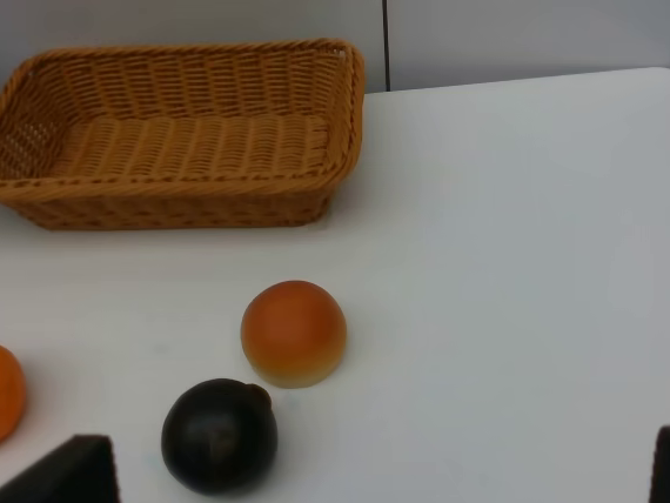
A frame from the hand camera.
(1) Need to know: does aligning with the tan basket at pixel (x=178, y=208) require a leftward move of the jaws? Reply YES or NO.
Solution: YES
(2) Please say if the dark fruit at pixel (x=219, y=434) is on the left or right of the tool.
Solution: Left
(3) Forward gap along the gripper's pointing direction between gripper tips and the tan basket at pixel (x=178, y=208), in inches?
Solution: 16.1 in
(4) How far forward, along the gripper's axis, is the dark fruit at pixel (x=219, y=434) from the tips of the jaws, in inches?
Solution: 8.5 in
